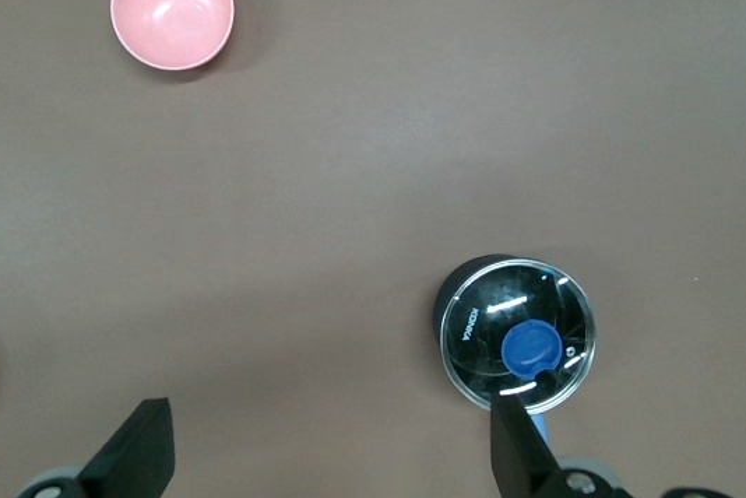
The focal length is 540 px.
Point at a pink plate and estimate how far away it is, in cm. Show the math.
Position in the image: (171, 0)
Edges: (111, 9), (233, 9)
Apparent size = 233 - 111 = 122 px
Real size: about 13.6 cm
Depth = focal length * real size / apparent size = 540 * 13.6 / 122 = 60.2 cm
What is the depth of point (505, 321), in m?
0.578
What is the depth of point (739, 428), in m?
0.684
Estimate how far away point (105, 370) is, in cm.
66.1
